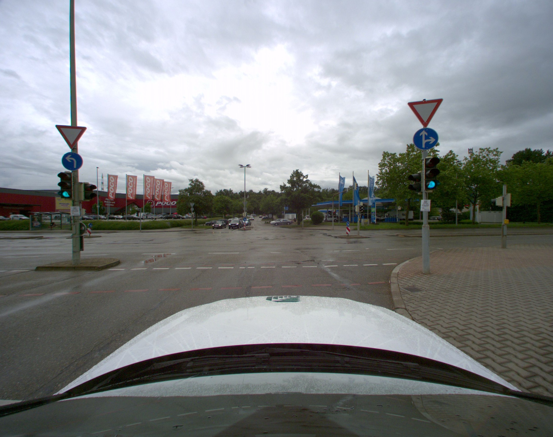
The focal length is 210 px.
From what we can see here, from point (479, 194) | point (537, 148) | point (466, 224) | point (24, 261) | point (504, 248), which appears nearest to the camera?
point (24, 261)

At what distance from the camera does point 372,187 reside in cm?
3831

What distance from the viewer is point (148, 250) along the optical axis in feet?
36.7

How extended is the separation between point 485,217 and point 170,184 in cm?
6965

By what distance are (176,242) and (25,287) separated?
35.0 feet

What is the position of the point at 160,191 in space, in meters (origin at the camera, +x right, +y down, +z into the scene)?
(-22.28, -4.65, 38.37)

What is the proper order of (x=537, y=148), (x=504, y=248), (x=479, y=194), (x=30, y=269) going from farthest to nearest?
(x=537, y=148) > (x=479, y=194) > (x=504, y=248) > (x=30, y=269)

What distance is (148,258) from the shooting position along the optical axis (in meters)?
8.62

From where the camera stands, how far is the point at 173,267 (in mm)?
6975

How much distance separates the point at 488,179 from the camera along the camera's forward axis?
29.9 meters

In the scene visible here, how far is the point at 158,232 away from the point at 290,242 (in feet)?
82.7

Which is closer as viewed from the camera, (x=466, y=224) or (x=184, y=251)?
(x=184, y=251)

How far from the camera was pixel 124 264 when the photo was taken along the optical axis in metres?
7.58

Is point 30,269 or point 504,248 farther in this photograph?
point 504,248

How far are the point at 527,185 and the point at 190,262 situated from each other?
2088 inches

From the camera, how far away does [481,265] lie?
6.16 m

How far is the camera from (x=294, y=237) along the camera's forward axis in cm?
1865

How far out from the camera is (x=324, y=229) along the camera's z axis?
31989 mm

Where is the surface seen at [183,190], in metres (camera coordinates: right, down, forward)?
(-18.50, -4.98, 39.43)

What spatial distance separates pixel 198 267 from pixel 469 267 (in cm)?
830

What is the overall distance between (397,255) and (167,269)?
9.04 metres

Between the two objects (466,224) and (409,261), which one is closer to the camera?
(409,261)

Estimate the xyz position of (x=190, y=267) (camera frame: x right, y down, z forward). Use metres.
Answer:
(-3.06, 1.69, 7.07)
